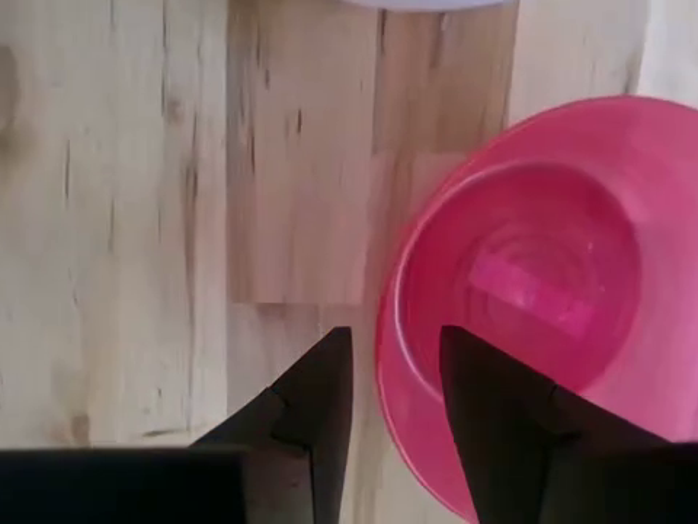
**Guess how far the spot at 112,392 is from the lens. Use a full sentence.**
In camera coordinates, the spot at 112,392 has a depth of 151 mm.

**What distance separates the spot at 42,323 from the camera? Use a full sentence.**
In this image, the depth of the spot at 42,323 is roughly 145 mm.

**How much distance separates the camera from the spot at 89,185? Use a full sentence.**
The photo places the spot at 89,185 at a depth of 140 mm.

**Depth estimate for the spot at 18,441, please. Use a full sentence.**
The estimated depth of the spot at 18,441 from the camera is 149 mm.

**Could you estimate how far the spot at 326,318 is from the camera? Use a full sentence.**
The spot at 326,318 sits 155 mm from the camera.

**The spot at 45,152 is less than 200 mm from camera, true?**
Yes.

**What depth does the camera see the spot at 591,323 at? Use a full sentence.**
Relative to the camera, the spot at 591,323 sits at a depth of 163 mm.

